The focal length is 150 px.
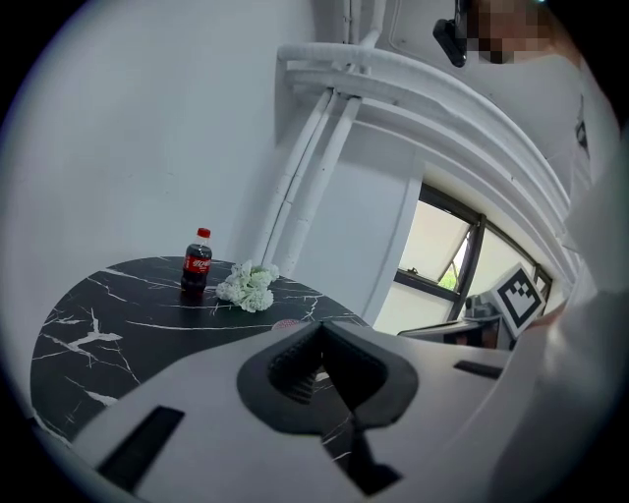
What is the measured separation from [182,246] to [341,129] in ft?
3.593

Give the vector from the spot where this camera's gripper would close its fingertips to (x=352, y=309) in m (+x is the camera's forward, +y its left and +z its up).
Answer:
(0.858, -0.237, -0.365)

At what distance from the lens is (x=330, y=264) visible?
3.173 ft

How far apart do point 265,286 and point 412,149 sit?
52.09 inches

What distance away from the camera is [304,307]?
1.558ft

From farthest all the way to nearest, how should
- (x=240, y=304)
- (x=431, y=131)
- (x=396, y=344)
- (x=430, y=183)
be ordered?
(x=430, y=183), (x=431, y=131), (x=240, y=304), (x=396, y=344)

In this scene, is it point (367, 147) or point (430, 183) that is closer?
point (367, 147)

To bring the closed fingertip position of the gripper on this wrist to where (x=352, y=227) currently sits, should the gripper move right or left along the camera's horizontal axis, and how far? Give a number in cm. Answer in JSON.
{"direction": "right", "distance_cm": 22.4}

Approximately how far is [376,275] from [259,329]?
0.840 metres

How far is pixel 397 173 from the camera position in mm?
911

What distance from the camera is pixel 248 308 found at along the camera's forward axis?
12.97 inches

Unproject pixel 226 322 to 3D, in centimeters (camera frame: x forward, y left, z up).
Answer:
(26.4, 18.8, -15.3)

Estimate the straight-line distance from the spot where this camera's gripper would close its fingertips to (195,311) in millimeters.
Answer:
304

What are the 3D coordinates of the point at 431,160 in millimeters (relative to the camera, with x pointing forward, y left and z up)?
(872, -887, 688)

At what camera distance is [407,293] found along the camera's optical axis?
1.202m

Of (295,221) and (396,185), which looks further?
(396,185)

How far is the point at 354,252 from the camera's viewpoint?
95.4cm

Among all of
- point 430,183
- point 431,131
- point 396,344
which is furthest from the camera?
point 430,183

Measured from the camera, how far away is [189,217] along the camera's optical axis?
0.576 m

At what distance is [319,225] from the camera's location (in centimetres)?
96.5

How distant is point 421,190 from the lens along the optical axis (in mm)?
1140

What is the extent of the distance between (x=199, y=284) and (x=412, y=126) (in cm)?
154.7

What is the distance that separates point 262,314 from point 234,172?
0.818 meters

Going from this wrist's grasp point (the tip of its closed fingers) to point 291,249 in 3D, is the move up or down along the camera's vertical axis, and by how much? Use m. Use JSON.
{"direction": "up", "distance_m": 0.056}

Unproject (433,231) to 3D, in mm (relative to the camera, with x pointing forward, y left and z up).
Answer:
(1250, -1165, 182)

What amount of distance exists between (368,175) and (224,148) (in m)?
0.895

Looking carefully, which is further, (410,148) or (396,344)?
(410,148)
